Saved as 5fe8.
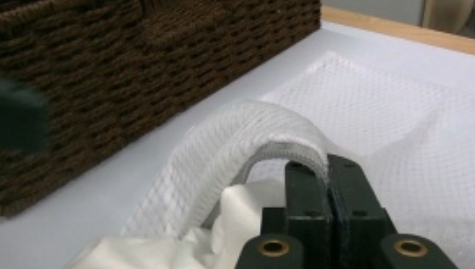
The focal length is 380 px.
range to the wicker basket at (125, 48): 29.3 cm
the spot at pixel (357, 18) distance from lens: 48.3 cm
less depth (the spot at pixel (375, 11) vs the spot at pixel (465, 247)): The spot at pixel (465, 247)
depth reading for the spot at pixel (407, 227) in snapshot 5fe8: 21.5 cm
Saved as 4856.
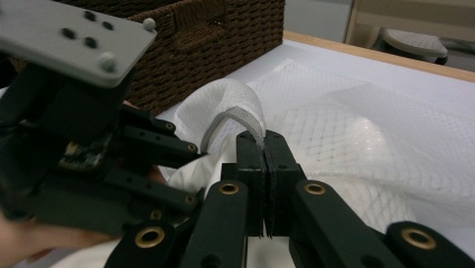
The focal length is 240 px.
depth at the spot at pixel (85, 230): 12.4 cm
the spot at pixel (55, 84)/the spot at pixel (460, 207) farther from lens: The spot at pixel (460, 207)
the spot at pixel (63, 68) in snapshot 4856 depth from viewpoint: 8.6 cm
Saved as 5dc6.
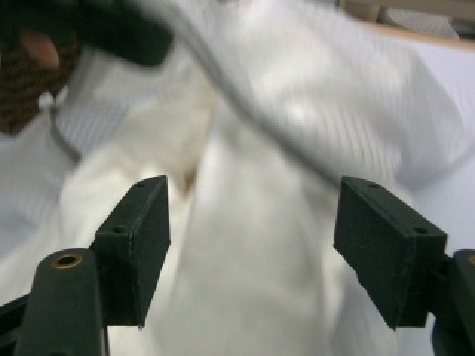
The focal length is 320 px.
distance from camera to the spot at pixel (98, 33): 12.1 cm
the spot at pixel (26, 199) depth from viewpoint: 23.1 cm
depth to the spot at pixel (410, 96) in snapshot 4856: 30.5 cm
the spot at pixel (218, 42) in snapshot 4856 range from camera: 33.6 cm
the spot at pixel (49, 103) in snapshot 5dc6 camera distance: 29.6 cm
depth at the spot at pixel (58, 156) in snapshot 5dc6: 26.0 cm
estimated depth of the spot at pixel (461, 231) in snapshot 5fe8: 20.3 cm
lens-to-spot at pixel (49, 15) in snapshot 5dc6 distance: 11.0 cm
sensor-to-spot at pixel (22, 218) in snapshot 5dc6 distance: 21.9 cm
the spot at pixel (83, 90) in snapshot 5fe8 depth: 28.2 cm
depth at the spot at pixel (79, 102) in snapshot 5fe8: 28.4 cm
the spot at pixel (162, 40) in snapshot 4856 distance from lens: 27.6 cm
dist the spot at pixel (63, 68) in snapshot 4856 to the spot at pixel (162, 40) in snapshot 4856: 20.8 cm
